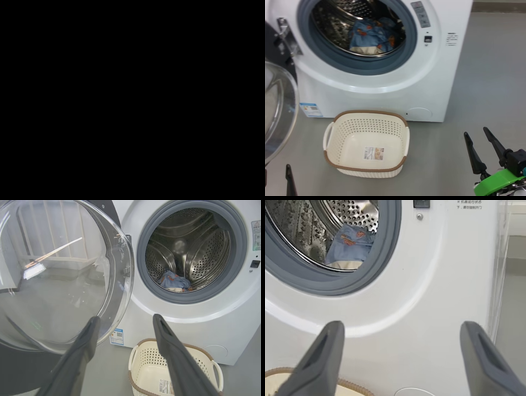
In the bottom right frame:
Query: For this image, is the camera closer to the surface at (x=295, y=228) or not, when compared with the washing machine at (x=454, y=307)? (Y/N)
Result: N
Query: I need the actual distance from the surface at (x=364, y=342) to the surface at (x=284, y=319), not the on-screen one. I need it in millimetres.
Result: 172 millimetres
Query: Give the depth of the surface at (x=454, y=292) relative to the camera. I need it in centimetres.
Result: 39.5 centimetres
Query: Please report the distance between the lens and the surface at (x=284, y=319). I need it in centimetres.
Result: 56.2 centimetres
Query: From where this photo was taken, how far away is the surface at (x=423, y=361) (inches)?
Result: 19.0 inches
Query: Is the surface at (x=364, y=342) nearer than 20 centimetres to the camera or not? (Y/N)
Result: N
